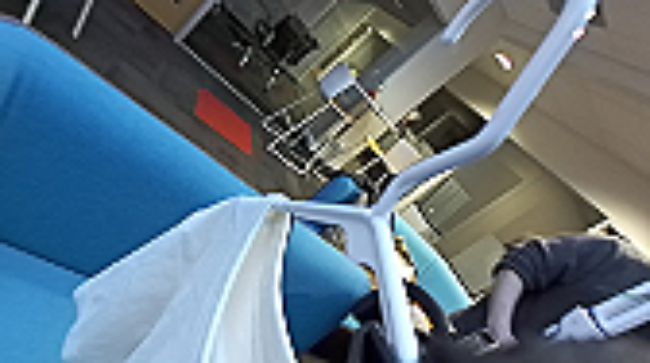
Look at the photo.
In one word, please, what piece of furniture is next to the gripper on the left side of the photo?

Sofa

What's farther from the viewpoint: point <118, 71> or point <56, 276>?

Point <118, 71>.

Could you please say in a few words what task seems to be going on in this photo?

Handling a white cloth

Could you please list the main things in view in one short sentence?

There is a pale gripper, a white cloth, a blue sofa, a red patch on the floor, dark office chairs and a person in dark clothing.

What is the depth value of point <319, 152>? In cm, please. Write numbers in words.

Three hundred ninety-six centimetres.

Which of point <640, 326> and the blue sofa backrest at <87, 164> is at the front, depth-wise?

The blue sofa backrest at <87, 164>.

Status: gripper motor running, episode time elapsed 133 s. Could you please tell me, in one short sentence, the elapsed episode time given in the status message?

The elapsed episode time is 133 s.

